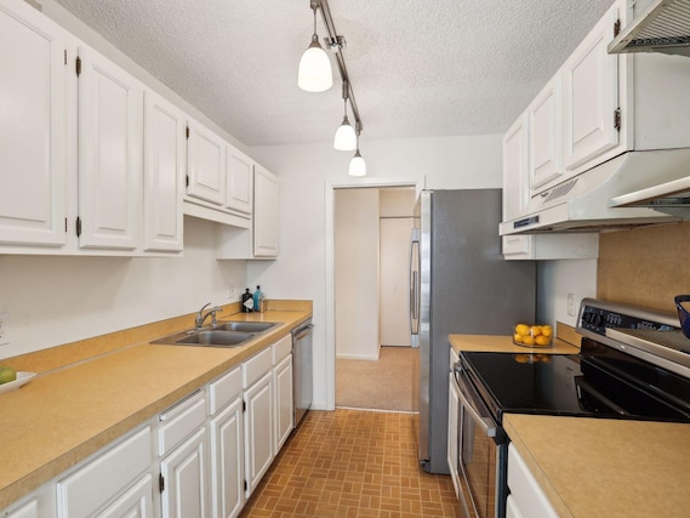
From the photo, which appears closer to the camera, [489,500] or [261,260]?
[489,500]

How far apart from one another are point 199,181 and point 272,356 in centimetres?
118

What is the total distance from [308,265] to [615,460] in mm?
2667

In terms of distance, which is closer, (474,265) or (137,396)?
(137,396)

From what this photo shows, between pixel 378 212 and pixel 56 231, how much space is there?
413cm

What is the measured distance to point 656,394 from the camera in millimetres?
1283

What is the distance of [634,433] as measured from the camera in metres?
1.02

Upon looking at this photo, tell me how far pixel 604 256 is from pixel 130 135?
2301 mm

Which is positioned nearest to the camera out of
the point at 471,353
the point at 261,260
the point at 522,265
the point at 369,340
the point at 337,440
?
the point at 471,353

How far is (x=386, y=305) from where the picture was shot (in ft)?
17.9

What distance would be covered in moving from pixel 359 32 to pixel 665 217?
4.89 feet

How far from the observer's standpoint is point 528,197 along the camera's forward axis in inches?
73.2

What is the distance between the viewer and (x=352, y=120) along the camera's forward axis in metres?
2.82

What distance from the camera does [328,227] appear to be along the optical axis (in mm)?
3295

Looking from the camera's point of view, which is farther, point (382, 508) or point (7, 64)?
point (382, 508)

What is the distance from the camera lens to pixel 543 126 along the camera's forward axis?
5.44ft

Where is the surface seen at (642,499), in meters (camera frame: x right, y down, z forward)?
(0.61, 0.50, 0.75)

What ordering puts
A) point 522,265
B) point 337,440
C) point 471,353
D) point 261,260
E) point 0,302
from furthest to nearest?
point 261,260 > point 337,440 > point 522,265 > point 471,353 > point 0,302

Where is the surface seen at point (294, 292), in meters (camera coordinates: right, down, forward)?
(-0.49, 0.33, 3.33)

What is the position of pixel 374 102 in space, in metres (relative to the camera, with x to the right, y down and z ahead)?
(0.20, -1.11, 2.49)

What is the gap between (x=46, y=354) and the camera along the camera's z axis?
1.39 meters

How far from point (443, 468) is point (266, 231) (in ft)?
7.23

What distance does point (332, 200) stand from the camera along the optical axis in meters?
3.30
